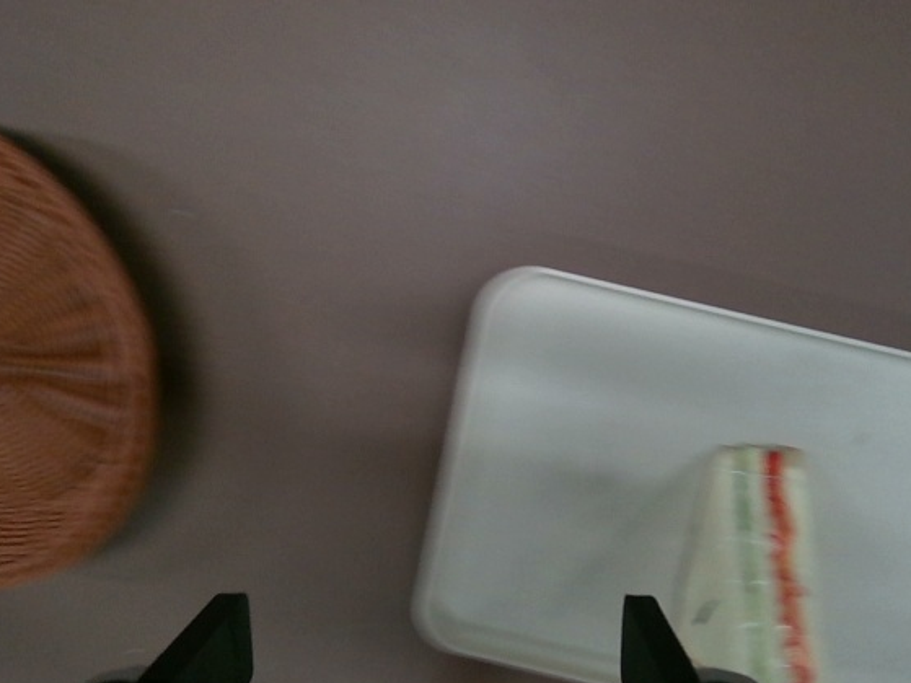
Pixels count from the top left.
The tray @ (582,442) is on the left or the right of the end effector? right
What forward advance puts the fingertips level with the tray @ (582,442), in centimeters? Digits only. 22.9
